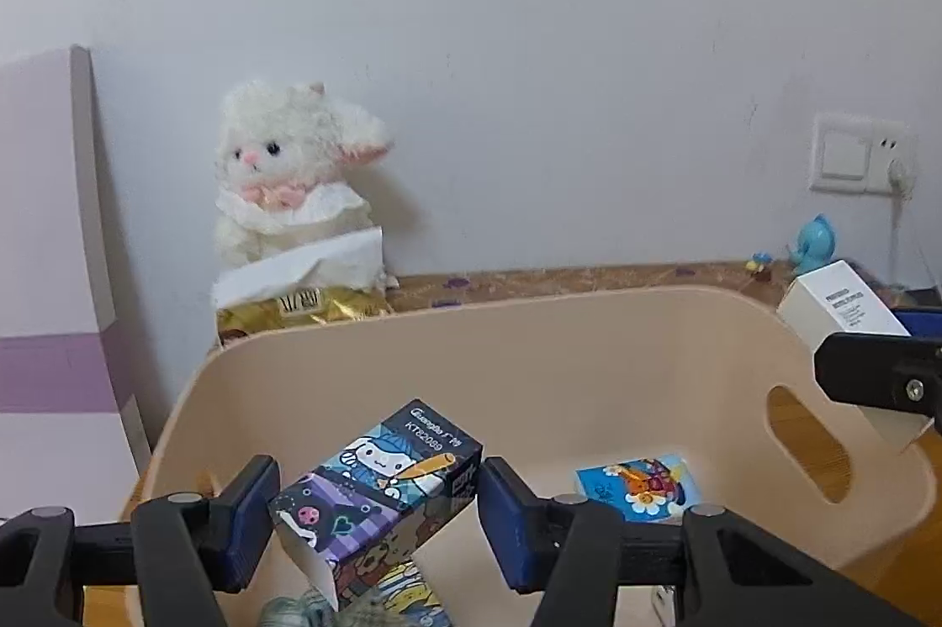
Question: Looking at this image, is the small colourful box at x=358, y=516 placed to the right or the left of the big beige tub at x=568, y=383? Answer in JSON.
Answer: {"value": "left"}

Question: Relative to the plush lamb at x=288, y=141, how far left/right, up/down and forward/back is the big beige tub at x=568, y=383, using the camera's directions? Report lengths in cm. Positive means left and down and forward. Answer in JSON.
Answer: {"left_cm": -18.3, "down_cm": 18.4, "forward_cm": -16.5}

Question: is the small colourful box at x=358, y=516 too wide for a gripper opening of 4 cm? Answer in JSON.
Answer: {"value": false}

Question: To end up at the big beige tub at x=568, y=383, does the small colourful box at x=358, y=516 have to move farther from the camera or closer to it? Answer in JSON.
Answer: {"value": "farther"}

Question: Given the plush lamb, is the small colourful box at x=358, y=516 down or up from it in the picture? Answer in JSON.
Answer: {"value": "down"}

